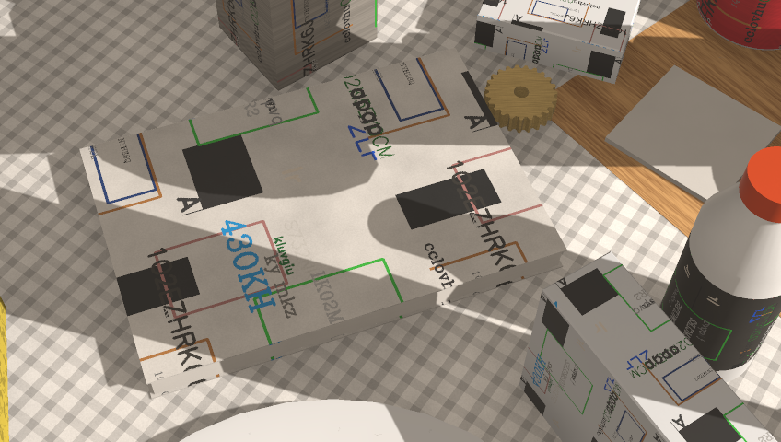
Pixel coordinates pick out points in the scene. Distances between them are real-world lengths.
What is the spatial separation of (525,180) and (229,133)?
0.540 feet

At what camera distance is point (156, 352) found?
0.557 metres

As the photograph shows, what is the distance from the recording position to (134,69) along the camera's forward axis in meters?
0.683

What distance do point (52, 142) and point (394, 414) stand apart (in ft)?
0.853

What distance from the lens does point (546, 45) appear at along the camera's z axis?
675 millimetres

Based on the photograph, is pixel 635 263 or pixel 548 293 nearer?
pixel 548 293

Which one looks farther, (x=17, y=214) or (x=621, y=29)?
(x=621, y=29)

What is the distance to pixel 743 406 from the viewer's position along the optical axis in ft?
1.518

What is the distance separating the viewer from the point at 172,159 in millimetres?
624

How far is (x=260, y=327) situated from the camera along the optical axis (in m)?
0.566

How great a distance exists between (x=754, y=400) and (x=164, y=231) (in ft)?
1.017

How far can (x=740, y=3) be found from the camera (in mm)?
673

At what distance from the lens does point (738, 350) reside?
0.542 metres

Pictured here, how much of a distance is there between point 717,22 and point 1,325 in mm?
446

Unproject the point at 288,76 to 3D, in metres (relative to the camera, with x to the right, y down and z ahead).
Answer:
(-0.059, -0.084, 0.671)

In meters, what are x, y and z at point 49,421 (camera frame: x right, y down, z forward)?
(-0.164, 0.096, 0.554)

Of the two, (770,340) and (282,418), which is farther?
(770,340)
